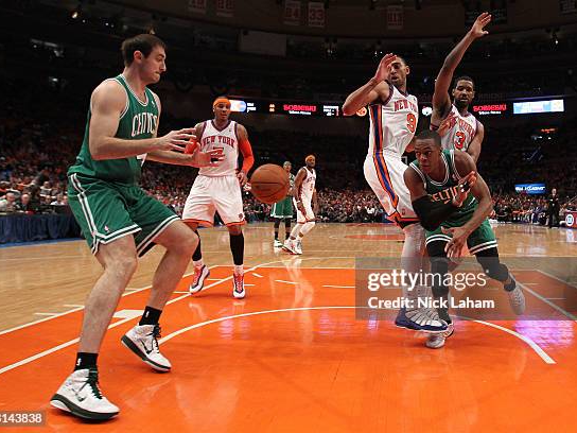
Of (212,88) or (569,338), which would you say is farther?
(212,88)

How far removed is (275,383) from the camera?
2.94 meters

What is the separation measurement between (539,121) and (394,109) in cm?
3573

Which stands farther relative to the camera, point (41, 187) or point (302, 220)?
point (41, 187)

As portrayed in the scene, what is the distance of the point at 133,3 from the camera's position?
27323 millimetres

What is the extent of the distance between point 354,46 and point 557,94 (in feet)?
46.0

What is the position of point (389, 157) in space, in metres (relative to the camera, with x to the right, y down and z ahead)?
(0.92, -0.53, 4.48)

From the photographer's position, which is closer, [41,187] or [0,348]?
[0,348]

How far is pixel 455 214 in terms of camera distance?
4265 mm

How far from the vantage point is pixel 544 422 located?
232 centimetres

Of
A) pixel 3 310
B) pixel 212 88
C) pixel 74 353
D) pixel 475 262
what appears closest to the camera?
pixel 74 353

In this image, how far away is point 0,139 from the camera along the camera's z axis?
863 inches

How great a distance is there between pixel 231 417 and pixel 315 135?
117 ft

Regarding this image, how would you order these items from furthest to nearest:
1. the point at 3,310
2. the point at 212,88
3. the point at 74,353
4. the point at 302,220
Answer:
1. the point at 212,88
2. the point at 302,220
3. the point at 3,310
4. the point at 74,353

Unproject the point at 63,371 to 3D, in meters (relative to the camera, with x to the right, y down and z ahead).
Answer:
(-1.41, 0.98, 3.14)

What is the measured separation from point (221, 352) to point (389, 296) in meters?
2.90

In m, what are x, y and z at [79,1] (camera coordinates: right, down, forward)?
(-11.18, -11.47, 26.70)

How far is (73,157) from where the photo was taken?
82.0ft

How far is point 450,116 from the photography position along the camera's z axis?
4.56 meters

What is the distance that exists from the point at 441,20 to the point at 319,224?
1604 cm

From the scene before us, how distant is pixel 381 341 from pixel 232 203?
2661 mm

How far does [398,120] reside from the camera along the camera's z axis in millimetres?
4487

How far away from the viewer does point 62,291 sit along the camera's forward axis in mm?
6131
